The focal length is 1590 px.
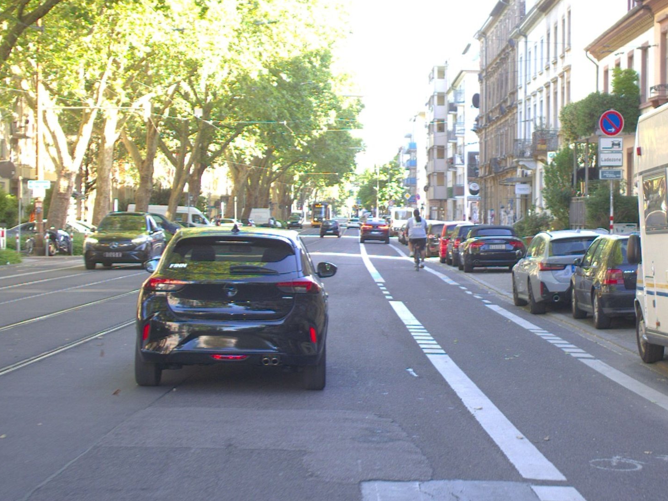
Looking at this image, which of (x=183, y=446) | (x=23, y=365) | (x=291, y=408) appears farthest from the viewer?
(x=23, y=365)

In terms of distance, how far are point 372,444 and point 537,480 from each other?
169 cm

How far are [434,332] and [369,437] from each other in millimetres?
11026

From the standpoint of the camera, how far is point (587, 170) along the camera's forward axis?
195ft

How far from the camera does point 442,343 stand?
20.1 meters

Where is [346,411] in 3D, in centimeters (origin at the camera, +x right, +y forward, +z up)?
(10, 1284, -129)

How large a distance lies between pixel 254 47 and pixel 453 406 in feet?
207

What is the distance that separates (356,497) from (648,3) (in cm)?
4953

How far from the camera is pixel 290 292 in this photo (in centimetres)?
1327

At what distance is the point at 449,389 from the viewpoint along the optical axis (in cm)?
1480

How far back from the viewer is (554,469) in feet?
33.0

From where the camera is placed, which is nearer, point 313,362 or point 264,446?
point 264,446

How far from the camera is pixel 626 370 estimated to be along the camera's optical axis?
1729cm

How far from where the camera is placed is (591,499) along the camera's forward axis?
9.01 metres

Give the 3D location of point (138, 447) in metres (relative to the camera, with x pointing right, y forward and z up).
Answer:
(-1.29, 10.58, -1.30)

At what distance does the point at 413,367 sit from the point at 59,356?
3.78 meters

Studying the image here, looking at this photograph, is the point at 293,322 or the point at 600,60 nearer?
the point at 293,322

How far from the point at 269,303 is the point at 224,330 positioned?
0.43 m

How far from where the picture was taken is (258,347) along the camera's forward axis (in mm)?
13201

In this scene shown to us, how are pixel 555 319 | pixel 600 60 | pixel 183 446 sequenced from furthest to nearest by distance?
1. pixel 600 60
2. pixel 555 319
3. pixel 183 446

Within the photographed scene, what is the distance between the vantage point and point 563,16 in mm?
78892

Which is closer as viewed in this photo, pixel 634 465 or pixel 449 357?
pixel 634 465

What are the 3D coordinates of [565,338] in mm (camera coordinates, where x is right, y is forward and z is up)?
(3146, 21558, -1192)
